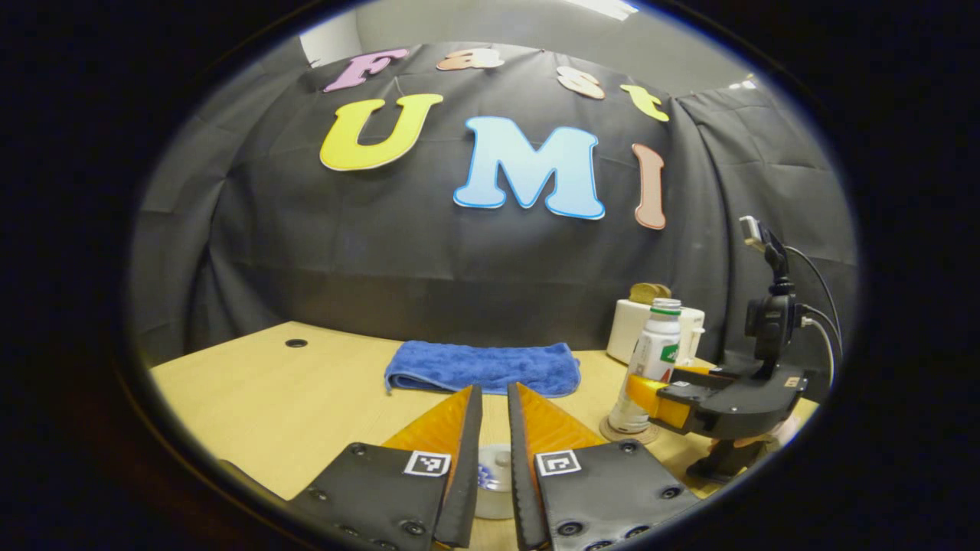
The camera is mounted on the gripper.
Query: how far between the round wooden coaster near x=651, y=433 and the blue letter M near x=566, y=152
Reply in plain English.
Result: I get 30.2 inches.
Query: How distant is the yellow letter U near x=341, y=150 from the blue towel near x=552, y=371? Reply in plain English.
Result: Roughly 32.8 inches in a straight line.
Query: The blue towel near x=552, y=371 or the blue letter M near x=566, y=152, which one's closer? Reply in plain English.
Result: That's the blue towel.
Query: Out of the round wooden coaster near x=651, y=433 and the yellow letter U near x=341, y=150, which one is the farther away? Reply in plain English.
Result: Looks like the yellow letter U.
